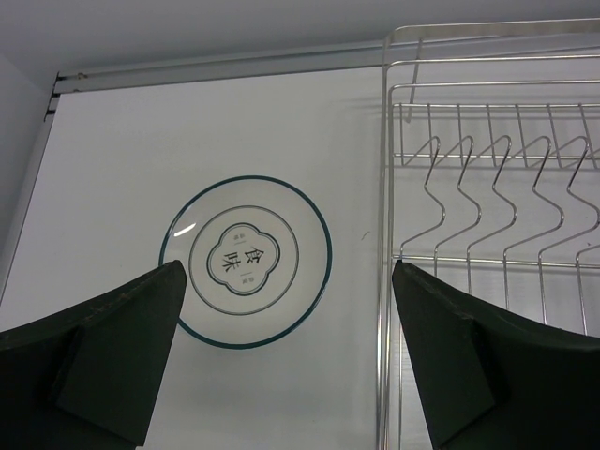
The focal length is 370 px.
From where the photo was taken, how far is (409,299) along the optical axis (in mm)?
130

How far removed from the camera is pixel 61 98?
0.516 meters

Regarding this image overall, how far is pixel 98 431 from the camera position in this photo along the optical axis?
0.087 metres

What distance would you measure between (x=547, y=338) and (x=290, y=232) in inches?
12.97

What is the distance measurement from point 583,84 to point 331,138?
0.288m

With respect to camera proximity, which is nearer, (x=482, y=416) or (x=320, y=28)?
(x=482, y=416)

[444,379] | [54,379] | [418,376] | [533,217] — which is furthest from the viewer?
[533,217]

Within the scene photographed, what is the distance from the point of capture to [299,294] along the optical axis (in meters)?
0.369

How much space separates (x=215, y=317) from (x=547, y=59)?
47.3cm

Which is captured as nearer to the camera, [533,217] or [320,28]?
[533,217]

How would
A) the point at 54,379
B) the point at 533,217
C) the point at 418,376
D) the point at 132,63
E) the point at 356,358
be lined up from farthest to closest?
1. the point at 132,63
2. the point at 533,217
3. the point at 356,358
4. the point at 418,376
5. the point at 54,379

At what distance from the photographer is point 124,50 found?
0.519 meters

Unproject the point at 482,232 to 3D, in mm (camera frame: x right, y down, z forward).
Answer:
(179, 8, 365)

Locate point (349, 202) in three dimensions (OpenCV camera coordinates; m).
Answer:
(0.049, -0.025, 0.397)

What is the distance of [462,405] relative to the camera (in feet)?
0.285

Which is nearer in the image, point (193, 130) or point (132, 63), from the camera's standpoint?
point (193, 130)

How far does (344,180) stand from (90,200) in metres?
0.309

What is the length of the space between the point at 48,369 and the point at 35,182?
0.507 meters

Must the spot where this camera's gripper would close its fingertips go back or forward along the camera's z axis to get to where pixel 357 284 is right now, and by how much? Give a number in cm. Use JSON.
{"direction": "forward", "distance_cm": 21.5}

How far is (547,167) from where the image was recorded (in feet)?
1.249

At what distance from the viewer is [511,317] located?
0.290 feet

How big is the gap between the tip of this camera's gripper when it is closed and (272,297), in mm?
230

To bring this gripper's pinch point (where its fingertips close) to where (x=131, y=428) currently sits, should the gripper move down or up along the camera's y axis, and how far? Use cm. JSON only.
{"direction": "down", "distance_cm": 4.0}

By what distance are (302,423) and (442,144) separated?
0.318m

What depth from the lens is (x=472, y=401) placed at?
0.082 m

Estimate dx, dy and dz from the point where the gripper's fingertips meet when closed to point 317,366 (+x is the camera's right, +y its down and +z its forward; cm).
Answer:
(2.0, 11.3, 19.4)

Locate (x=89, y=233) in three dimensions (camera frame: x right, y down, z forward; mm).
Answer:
(-252, 10, 429)
